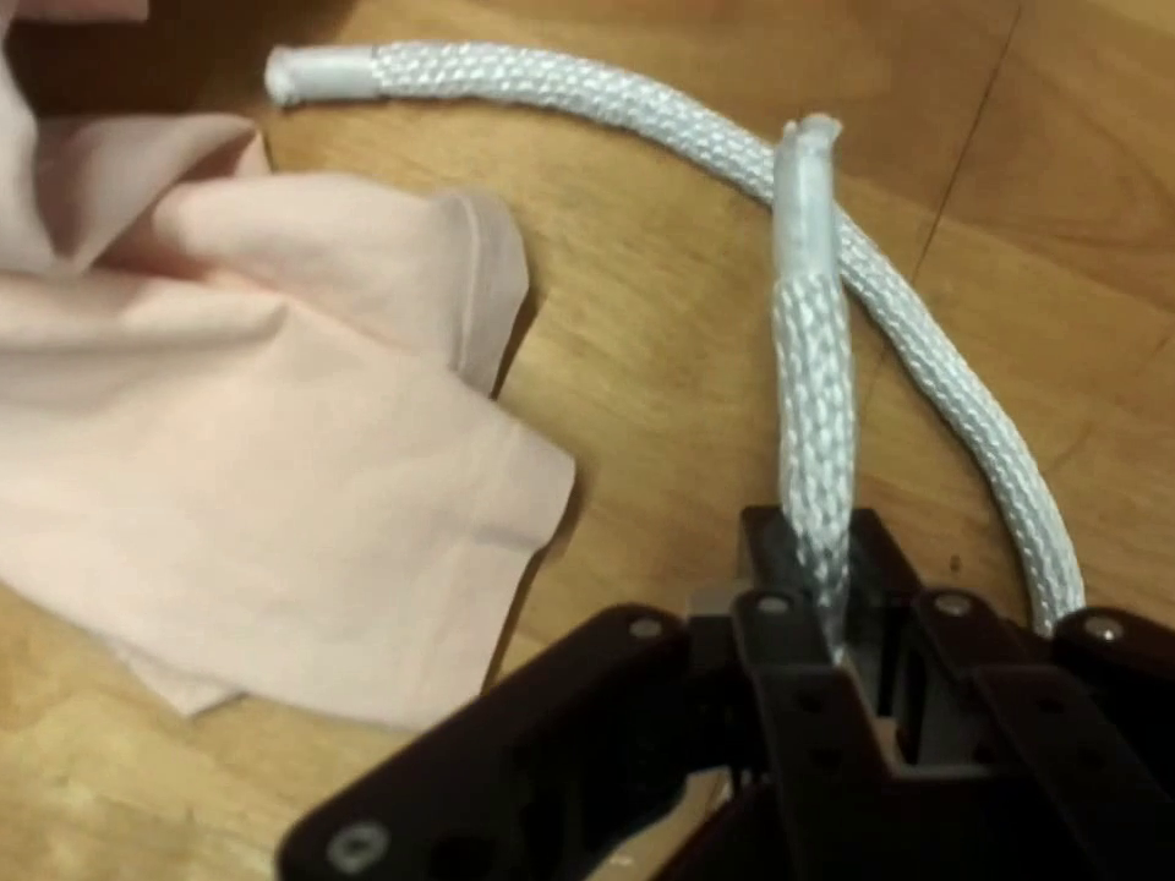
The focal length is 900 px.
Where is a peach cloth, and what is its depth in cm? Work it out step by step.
Position in the image: (293, 427)
Edges: (63, 618), (262, 138)
Span in pixels = √((262 - 63)² + (618 - 138)²) = 520 px
Physical span ≈ 13.2 cm
Distance = focal length × physical span / span in pixels = 900 × 13.2 / 520 = 22.8 cm
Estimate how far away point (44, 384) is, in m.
0.218
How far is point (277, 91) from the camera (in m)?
0.240
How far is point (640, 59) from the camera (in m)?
0.252
